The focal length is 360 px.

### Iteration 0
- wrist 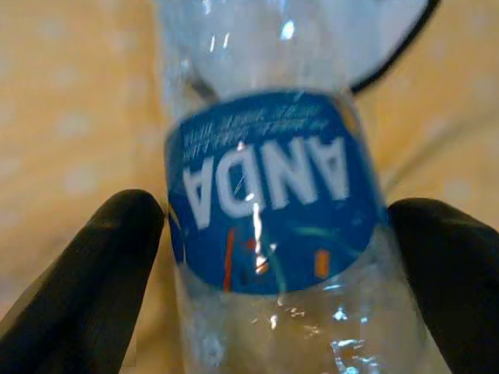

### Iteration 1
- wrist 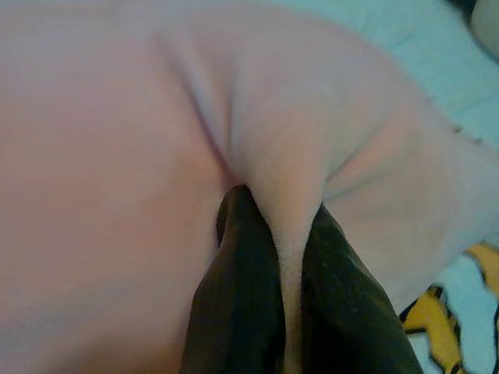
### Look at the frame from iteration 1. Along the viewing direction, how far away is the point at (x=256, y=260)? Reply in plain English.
Estimated at 2.5 inches.


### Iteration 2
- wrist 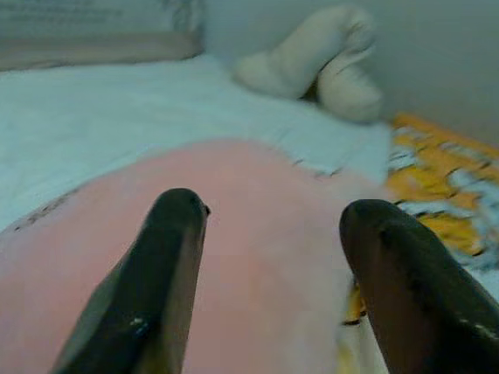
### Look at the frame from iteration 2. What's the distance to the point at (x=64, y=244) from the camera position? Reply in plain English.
Roughly 8.0 inches from the viewpoint.

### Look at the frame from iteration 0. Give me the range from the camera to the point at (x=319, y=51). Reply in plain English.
It's roughly 5.0 inches from the lens.

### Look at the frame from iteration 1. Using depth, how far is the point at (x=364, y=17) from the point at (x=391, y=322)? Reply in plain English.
roughly 24.8 inches

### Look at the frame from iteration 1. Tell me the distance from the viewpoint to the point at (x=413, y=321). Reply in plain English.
I'd estimate 10.2 inches.

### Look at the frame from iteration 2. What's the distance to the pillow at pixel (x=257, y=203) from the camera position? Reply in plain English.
Somewhere near 10.8 inches.

